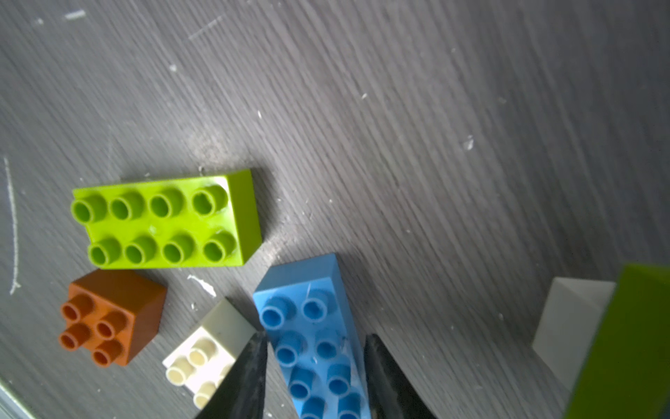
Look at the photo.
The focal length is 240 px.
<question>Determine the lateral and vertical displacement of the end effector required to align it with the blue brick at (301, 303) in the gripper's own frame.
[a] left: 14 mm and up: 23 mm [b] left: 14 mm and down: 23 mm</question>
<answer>[a] left: 14 mm and up: 23 mm</answer>
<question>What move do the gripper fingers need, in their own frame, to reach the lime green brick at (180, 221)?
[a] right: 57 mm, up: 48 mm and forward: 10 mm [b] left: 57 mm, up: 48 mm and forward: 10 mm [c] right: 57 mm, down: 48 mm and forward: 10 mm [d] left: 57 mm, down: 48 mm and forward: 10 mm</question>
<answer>[b] left: 57 mm, up: 48 mm and forward: 10 mm</answer>
